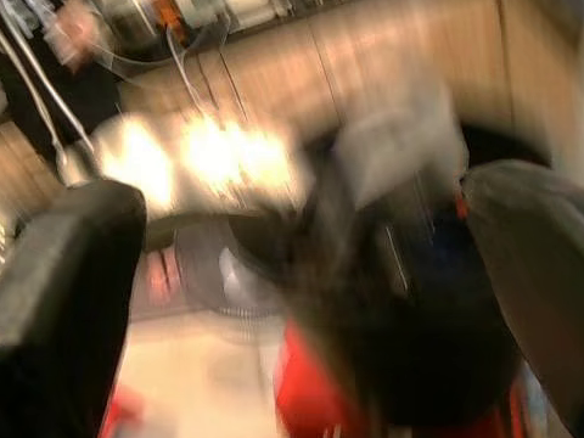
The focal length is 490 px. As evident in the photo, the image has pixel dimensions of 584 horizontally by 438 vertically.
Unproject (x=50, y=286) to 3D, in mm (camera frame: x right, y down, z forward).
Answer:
(-30, 8, 61)

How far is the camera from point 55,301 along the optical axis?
60mm

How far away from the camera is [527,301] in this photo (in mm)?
83

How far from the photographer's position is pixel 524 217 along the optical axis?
79 mm

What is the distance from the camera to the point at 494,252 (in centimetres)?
9.2

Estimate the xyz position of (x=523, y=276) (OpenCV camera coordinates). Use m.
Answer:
(0.038, 0.010, 0.082)

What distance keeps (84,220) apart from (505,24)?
1127mm

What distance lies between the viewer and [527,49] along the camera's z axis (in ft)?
3.230

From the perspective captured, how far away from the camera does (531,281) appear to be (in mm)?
81

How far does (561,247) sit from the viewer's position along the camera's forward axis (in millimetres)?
71

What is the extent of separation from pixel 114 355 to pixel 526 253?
6.8 centimetres

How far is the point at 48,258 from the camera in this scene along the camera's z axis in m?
0.063

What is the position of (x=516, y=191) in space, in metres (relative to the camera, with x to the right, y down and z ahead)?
(0.037, -0.005, 0.082)

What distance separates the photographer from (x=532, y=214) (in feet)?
0.252
